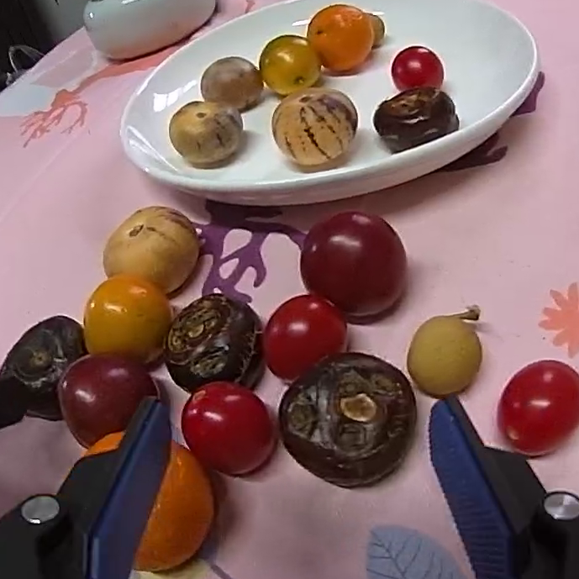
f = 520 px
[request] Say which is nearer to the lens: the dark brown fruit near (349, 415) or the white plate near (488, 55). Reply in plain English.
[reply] In this photo, of the dark brown fruit near (349, 415) and the white plate near (488, 55), the one closer to the camera is the dark brown fruit.
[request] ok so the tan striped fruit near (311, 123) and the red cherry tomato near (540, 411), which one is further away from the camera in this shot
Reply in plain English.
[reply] Ranking the tan striped fruit near (311, 123) and the red cherry tomato near (540, 411) by depth, the farther comes out as the tan striped fruit.
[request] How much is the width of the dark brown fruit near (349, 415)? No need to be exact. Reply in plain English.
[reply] A gripper closing on the dark brown fruit near (349, 415) needs an opening of about 4cm.
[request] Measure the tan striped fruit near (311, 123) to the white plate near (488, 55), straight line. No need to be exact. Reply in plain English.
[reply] The straight-line distance between the tan striped fruit near (311, 123) and the white plate near (488, 55) is 14cm.
